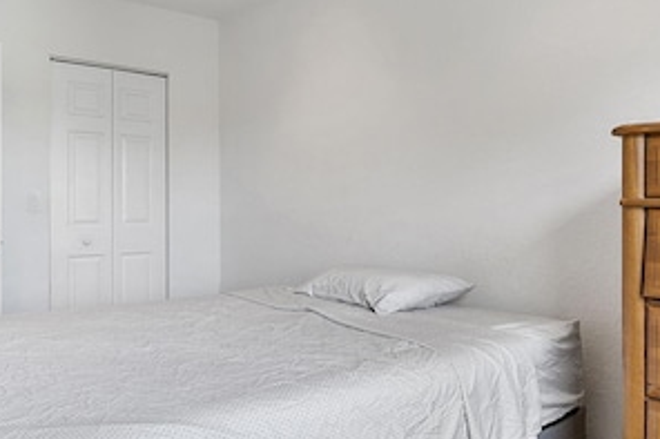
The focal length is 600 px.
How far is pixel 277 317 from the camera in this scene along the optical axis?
7.99 ft

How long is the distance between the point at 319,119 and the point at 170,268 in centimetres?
164

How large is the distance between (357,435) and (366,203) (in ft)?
6.07

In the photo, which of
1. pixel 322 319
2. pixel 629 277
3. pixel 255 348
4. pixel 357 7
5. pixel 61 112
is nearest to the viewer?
pixel 629 277

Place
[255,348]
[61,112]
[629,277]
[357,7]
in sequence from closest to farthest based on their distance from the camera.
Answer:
[629,277] → [255,348] → [357,7] → [61,112]

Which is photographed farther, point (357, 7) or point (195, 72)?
point (195, 72)

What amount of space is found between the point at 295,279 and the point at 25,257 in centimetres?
166

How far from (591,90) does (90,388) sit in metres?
1.95

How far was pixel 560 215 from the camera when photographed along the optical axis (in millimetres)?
2323

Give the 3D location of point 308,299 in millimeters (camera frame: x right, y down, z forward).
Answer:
(-92, 362, 2797)

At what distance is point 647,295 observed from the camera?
153cm

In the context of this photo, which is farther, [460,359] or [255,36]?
[255,36]

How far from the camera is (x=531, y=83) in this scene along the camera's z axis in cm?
241

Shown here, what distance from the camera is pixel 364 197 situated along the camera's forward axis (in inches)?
128

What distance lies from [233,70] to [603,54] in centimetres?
276

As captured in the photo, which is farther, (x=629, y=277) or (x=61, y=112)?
(x=61, y=112)

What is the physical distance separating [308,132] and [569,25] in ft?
5.66

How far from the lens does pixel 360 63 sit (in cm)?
323

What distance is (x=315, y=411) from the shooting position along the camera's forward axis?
144 centimetres

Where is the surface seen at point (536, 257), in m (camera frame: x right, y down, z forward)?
(0.84, 0.15, 2.42)

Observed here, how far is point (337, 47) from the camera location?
3.38m

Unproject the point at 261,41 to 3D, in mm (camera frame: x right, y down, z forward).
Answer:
(-453, -1216, 3990)

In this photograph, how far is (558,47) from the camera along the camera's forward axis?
2.32 m
